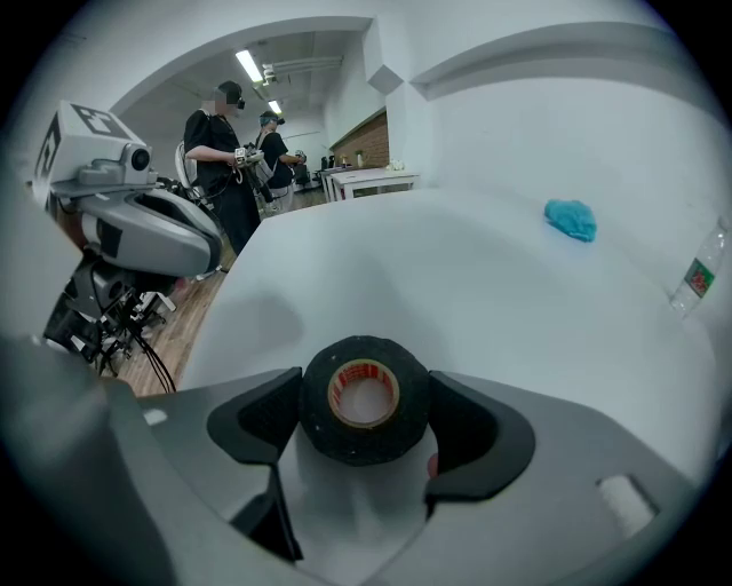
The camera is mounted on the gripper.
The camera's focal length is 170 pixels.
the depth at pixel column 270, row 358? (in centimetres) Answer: About 12.9 cm.
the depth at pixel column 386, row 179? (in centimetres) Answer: About 99.7 cm.
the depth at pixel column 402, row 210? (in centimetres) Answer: About 38.0 cm.
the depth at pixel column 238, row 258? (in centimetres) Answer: About 28.6 cm.
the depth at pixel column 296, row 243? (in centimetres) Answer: About 29.6 cm.
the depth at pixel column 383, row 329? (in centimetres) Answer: About 14.3 cm.
